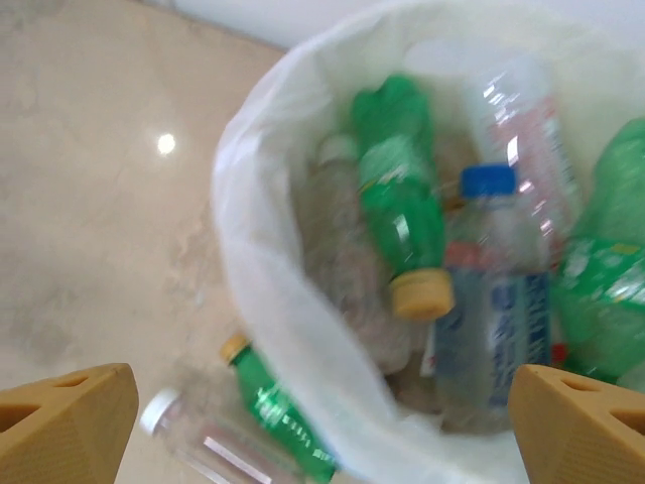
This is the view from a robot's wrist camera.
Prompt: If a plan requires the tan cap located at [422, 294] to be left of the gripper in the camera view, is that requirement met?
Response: No.

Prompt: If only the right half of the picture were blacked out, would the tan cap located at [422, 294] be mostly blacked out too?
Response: Yes.

